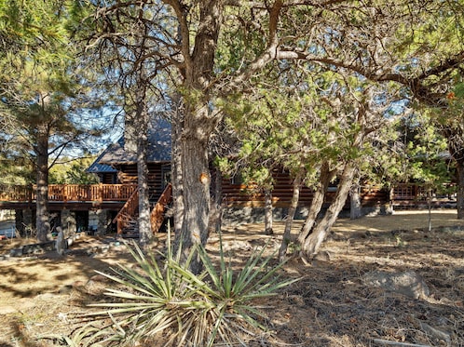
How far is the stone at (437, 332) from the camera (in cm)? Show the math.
Edge pixels: (420, 326), (451, 340)
Actual size ≈ 36.9 cm
Apparent size = sqrt((451 - 420)^2 + (340 - 326)^2) = 34 px
Focal length ≈ 310 px
Depth = focal length * actual size / apparent size = 310 * 36.9 / 34 = 336.4 cm
